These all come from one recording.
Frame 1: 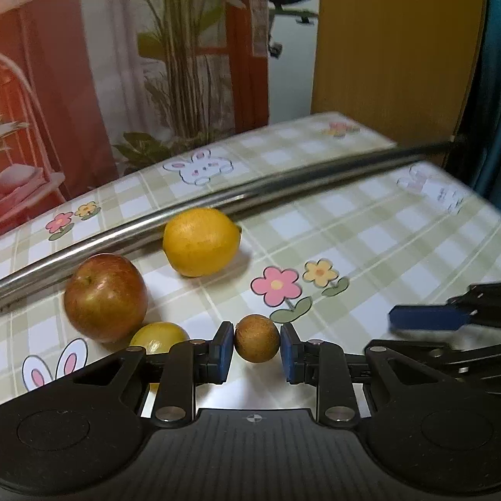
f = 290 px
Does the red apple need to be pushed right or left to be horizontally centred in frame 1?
right
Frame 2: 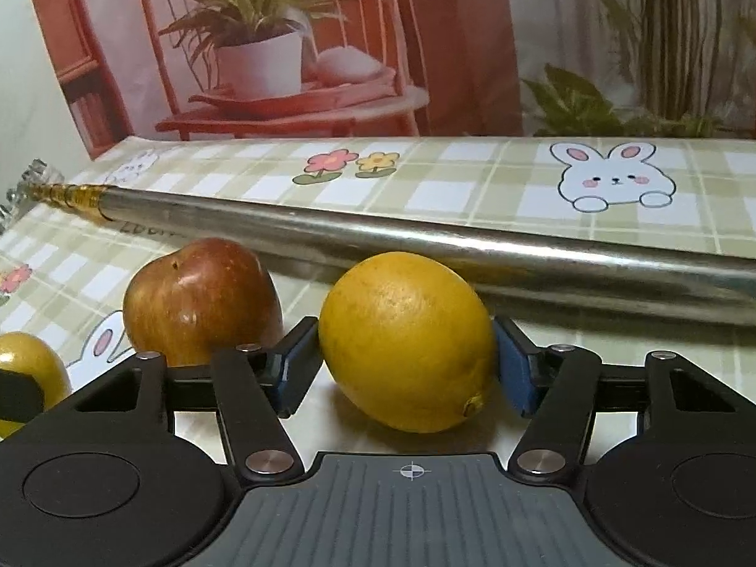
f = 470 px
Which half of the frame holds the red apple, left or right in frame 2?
left
